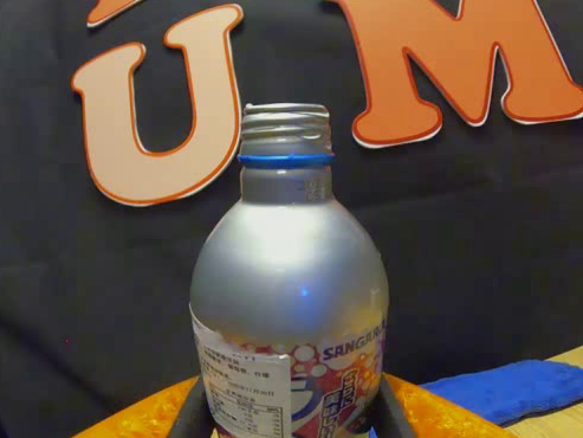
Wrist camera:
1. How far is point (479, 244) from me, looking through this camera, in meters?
0.461 metres
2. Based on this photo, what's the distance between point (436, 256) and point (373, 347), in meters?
0.407 metres
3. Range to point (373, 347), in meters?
0.101 metres
